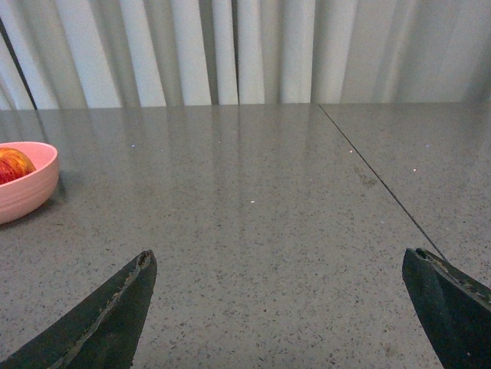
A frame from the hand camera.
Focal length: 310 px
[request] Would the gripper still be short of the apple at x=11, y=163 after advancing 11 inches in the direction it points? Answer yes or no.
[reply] No
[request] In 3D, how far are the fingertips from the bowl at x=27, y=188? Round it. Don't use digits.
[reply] Twelve inches
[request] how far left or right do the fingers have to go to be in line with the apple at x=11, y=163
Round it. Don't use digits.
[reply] Left ten inches
